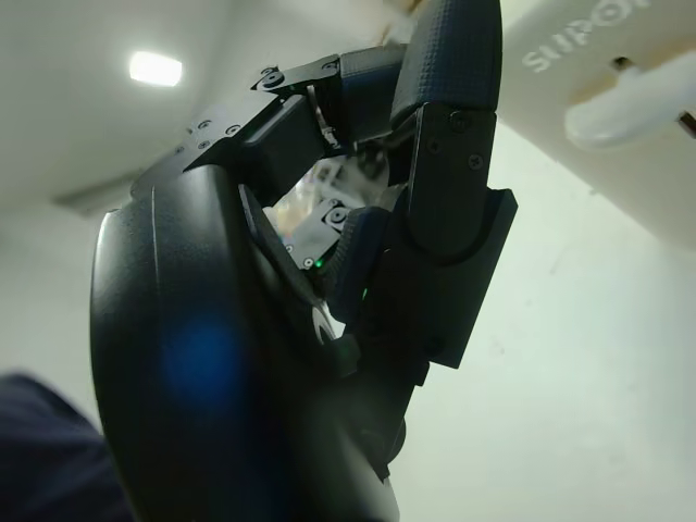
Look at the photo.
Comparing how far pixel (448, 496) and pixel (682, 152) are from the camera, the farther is pixel (448, 496).
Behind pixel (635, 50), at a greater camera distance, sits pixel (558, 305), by 5.2 inches.
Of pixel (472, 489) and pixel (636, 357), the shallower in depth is pixel (636, 357).
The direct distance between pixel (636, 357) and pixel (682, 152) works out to 4.3 inches.
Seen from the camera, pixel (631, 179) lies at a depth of 5.2 inches.
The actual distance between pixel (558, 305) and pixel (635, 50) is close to 6.8 inches.
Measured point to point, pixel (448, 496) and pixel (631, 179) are 8.9 inches apart.
